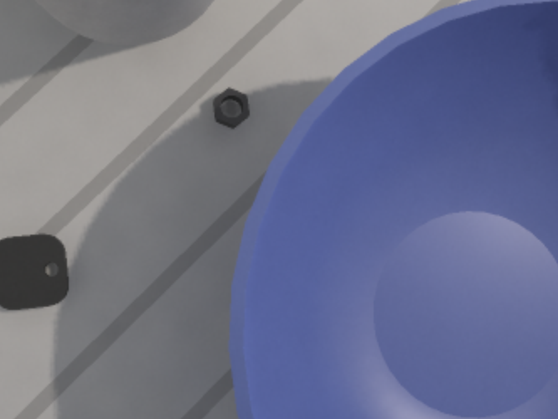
the key at pixel (x=12, y=274) camera range (centimeters): 18.0
distance camera to the spot at (x=87, y=277) (centimeters): 18.6
the nut at pixel (x=238, y=99) depth from viewpoint (centimeters): 19.3
the bowl at pixel (x=527, y=300) depth from viewpoint (centimeters): 20.1
the spot at (x=465, y=212) camera distance (centimeters): 20.0
